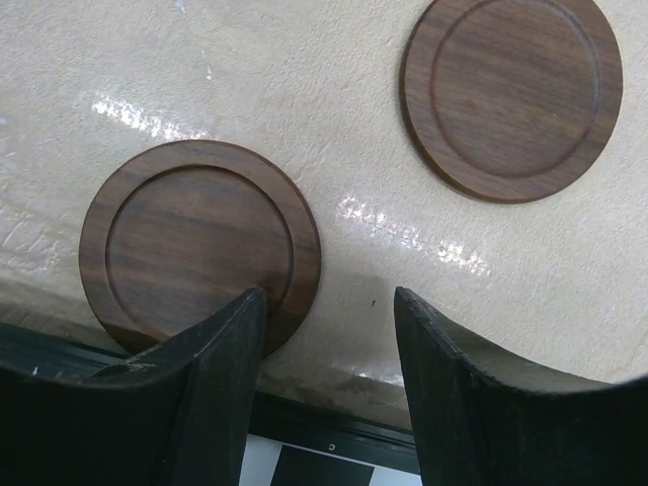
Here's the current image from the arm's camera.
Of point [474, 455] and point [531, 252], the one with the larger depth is point [531, 252].
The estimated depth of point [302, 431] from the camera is 14 cm.
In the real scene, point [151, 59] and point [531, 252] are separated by 17 cm, point to point.
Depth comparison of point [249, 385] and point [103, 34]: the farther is point [103, 34].
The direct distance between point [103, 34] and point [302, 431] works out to 16 cm.
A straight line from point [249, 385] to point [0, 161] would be 13 cm long.
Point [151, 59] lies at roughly 15 cm from the camera.
